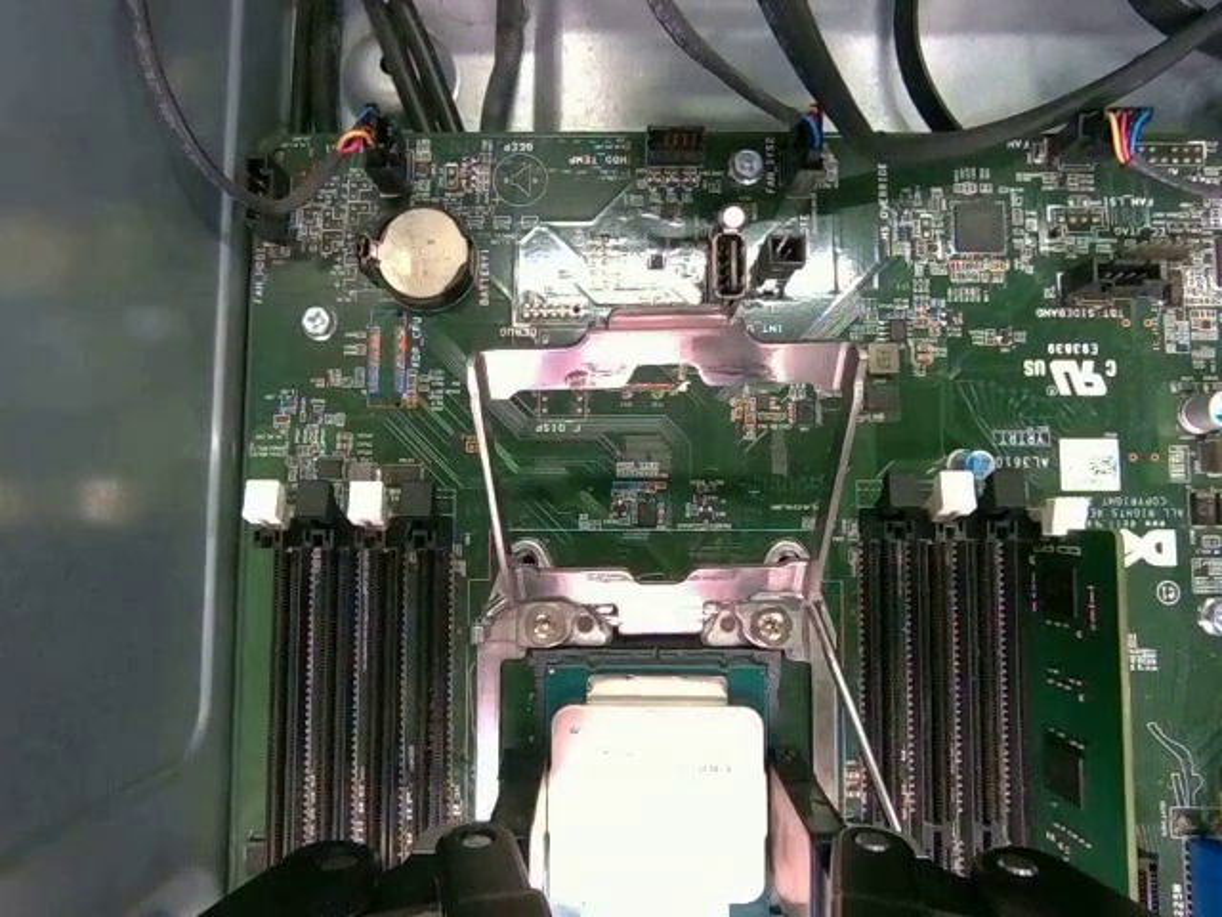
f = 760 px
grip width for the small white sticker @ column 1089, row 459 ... 0.013 meters
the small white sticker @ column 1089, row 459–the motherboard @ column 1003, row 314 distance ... 0.037 meters
